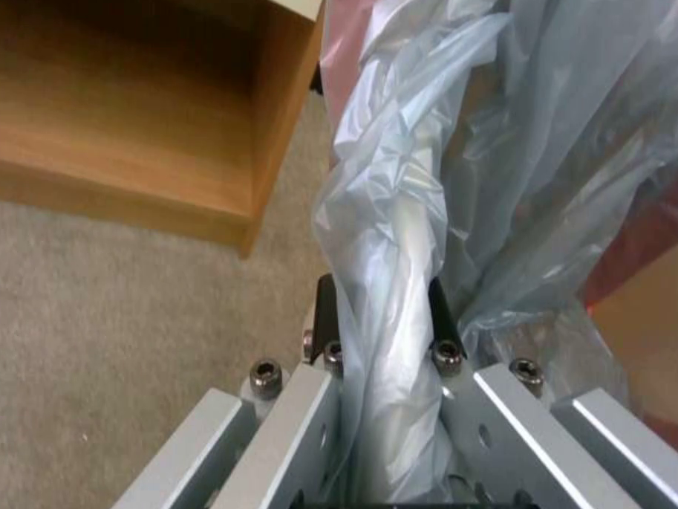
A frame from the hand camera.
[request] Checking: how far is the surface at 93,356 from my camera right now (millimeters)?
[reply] 376 mm, roughly.
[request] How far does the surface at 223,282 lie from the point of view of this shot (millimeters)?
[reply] It's about 477 mm away.
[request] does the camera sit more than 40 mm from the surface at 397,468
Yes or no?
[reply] yes
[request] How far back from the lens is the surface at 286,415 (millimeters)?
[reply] About 81 mm from the camera.
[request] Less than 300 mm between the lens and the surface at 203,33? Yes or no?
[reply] no
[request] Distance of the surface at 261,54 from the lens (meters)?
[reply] Depth: 0.494 m.
